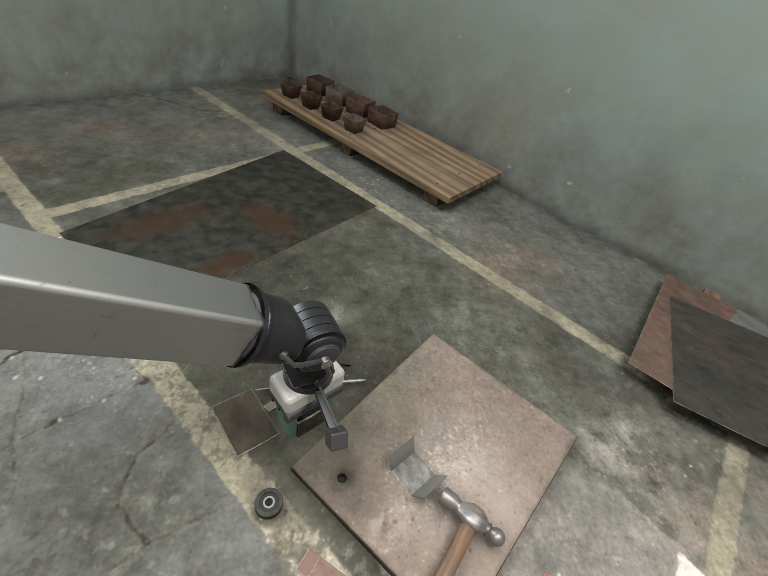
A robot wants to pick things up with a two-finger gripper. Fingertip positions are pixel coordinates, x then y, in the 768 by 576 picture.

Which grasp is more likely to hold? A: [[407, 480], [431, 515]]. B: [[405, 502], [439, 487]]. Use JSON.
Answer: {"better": "A", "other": "finger_hits_object"}

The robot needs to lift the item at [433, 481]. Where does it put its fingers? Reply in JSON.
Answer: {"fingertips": [[420, 480], [436, 499]]}

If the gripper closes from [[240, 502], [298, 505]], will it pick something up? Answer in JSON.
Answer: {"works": true}

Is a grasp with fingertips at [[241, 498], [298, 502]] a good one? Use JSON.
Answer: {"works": true}

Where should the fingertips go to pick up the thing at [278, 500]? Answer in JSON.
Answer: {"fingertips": [[247, 509], [290, 501]]}

